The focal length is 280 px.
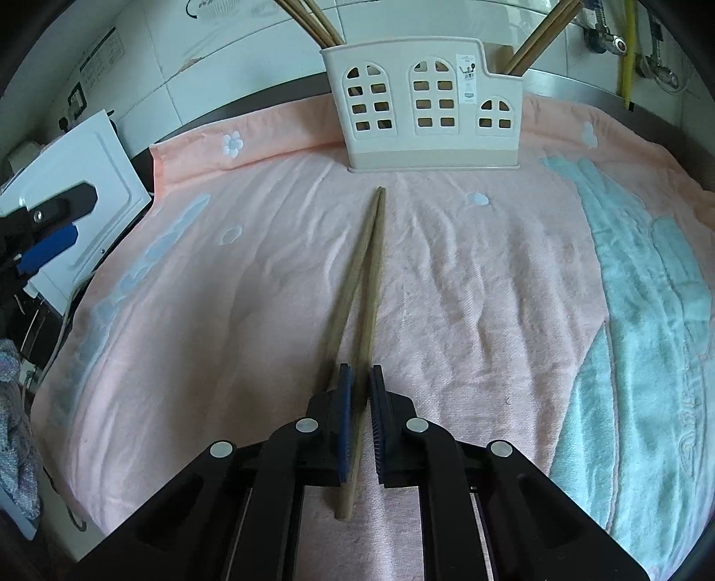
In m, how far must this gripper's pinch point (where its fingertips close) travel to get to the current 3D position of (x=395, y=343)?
0.026

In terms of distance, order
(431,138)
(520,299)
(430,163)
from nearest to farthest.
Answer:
1. (520,299)
2. (431,138)
3. (430,163)

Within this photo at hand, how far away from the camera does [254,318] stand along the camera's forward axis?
167mm

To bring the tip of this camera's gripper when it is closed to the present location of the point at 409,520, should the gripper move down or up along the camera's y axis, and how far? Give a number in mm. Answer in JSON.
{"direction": "down", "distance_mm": 51}

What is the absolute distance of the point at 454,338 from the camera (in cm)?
13.3

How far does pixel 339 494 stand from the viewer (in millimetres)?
96

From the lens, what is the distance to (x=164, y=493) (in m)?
0.045

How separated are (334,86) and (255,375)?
256 mm

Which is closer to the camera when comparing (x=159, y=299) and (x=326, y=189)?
(x=159, y=299)

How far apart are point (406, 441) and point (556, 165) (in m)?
0.350

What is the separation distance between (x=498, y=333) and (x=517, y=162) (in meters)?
0.230

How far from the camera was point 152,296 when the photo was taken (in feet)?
0.693

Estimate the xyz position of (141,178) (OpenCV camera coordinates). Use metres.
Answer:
(-0.467, -0.274, 0.414)

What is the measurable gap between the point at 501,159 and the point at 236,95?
40.9 centimetres

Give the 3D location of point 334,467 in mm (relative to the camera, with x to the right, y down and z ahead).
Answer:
(-6, 45, 66)

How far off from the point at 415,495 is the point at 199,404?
125 millimetres

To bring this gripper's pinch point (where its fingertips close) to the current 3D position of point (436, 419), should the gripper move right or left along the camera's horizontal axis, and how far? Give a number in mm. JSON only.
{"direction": "right", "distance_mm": 34}

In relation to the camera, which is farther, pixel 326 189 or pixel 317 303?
pixel 326 189

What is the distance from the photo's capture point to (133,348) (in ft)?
0.569

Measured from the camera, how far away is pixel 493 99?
183 mm

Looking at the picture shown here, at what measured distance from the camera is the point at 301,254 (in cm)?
19.8

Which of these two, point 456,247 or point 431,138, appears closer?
point 456,247

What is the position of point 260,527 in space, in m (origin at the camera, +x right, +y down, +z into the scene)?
(-0.020, 0.047, 0.041)

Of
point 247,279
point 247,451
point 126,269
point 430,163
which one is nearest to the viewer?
point 247,451

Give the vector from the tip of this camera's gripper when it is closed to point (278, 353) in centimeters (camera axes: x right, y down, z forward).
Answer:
(-4.5, -0.9, 1.8)

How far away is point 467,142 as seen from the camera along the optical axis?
0.223m

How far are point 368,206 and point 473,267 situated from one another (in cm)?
10.7
